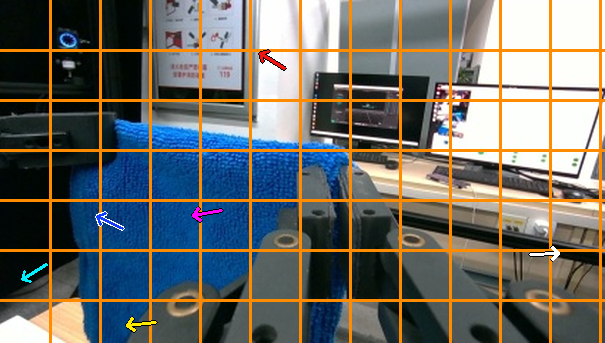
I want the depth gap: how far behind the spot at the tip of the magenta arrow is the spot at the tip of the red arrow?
about 1.250 m
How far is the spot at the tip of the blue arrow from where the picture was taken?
about 0.156 m
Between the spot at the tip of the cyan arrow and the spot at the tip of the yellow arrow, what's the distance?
about 1.803 m
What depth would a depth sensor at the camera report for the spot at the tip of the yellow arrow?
about 0.168 m
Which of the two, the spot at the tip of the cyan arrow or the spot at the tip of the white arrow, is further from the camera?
the spot at the tip of the cyan arrow
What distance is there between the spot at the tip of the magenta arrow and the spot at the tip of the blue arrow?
about 0.056 m
